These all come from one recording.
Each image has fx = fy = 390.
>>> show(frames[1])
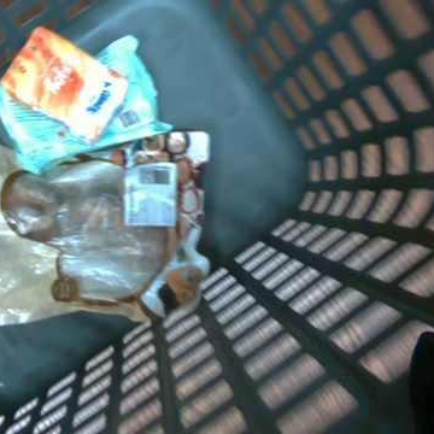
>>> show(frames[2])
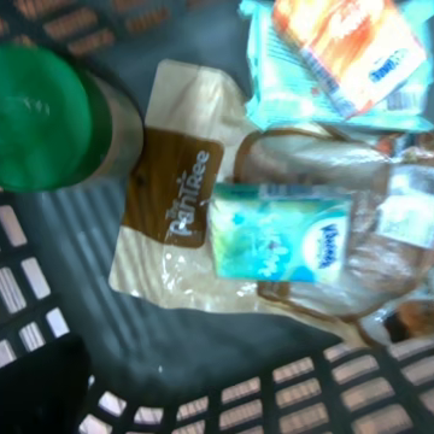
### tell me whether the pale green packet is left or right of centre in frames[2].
right

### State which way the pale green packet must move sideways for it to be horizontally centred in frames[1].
right

